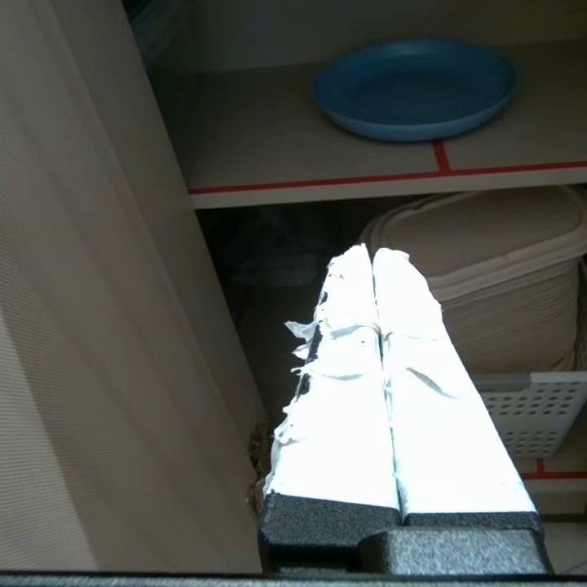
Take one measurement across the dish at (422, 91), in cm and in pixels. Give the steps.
True size ≈ 19.5 cm
Endpoints: (312, 91), (517, 91)
Size in pixels = 517 − 312 = 205 px
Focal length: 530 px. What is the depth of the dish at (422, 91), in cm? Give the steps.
Depth = focal length × true size ÷ size in pixels = 530 × 19.5 ÷ 205 = 50.4 cm
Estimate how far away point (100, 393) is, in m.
0.295
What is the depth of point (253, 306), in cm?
92.5
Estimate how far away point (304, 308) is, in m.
0.918
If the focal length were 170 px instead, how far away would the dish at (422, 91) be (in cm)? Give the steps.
Depth = focal length × true size ÷ size in pixels = 170 × 19.5 ÷ 205 = 16.2 cm
